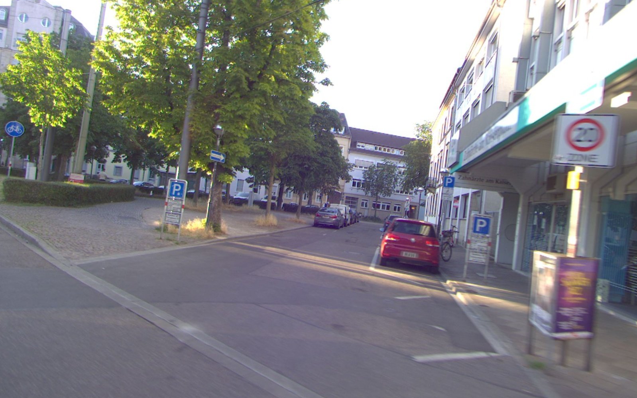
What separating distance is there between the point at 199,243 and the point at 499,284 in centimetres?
850

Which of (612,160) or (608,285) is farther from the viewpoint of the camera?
(608,285)

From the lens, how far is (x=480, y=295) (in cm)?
835

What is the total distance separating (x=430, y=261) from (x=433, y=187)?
101 ft

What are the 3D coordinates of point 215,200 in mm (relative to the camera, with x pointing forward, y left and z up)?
(14164, 3695, -42)

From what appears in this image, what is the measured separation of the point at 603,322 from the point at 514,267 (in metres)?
7.28

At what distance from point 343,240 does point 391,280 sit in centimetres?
1089

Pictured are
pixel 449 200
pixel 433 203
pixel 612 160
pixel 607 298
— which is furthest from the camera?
pixel 433 203

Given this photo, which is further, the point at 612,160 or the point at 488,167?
the point at 488,167

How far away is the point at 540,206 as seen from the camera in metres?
13.7

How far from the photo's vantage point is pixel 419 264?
1107cm

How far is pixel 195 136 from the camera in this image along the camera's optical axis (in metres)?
13.1

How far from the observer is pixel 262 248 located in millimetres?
12459

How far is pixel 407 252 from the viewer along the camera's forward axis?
11.0 metres

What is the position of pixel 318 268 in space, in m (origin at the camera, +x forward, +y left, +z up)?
(9.75, -0.01, -1.66)

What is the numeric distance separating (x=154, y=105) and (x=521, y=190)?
1321 cm

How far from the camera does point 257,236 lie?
1633cm

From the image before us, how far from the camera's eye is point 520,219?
544 inches

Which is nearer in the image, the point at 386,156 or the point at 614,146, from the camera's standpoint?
the point at 614,146

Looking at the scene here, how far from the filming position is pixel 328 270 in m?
9.55

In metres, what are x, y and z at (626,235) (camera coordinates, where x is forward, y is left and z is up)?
(8.91, -7.10, -0.81)

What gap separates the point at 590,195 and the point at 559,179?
164cm

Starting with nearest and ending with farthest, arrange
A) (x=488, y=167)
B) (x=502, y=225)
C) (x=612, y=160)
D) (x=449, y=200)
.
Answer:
1. (x=612, y=160)
2. (x=488, y=167)
3. (x=449, y=200)
4. (x=502, y=225)
